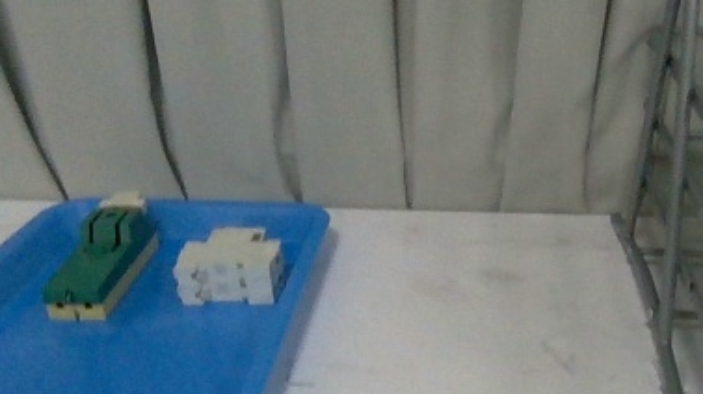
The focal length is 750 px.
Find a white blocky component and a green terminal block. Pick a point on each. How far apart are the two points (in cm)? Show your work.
White blocky component: at (237, 264), depth ~ 56.5 cm
Green terminal block: at (119, 240), depth ~ 59.8 cm
Difference in the image plane ~ 10.7 cm
Depth difference = 59.8 - 56.5 = 3.3 cm
Total distance = sqrt(difference in the image plane**2 + depth difference**2) = sqrt(10.7**2 + 3.3**2) = 11.2 cm
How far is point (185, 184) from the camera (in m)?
0.709
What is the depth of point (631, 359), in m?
0.541
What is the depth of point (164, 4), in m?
0.609
